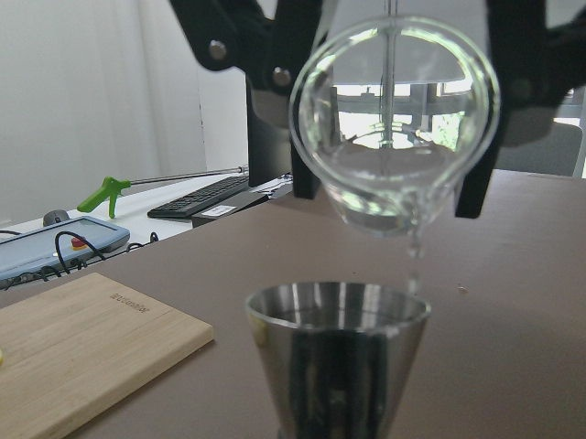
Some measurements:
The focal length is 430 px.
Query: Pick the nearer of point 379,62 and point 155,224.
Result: Point 379,62
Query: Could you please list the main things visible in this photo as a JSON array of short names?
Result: ["gripper", "glass cup", "metal jigger", "wooden board", "keyboard", "monitor", "green-handled grabber tool", "blue-grey control device", "cables", "brown table", "chair", "window"]
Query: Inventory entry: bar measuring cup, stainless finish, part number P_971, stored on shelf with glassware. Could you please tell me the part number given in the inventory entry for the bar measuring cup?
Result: The part number given is P_971.
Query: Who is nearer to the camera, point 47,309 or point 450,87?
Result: Point 450,87
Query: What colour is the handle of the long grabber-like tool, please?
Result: Bright green
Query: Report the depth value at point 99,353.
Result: About 416mm
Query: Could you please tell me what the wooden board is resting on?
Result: The brown table
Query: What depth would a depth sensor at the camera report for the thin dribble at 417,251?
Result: About 658mm
